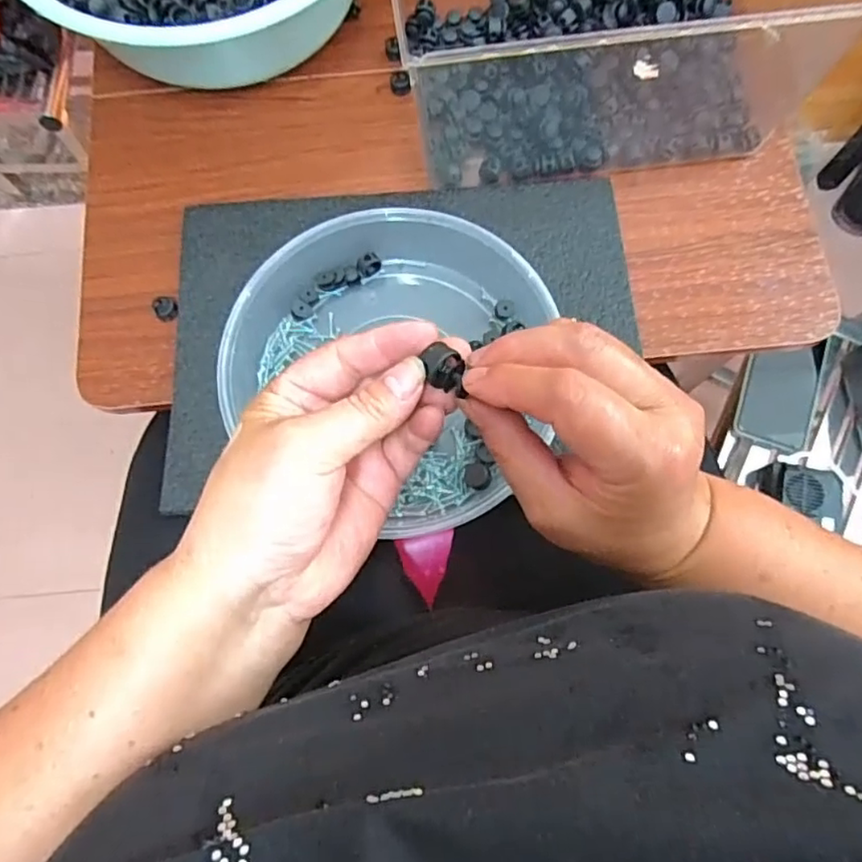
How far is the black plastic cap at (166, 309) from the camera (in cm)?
46.8
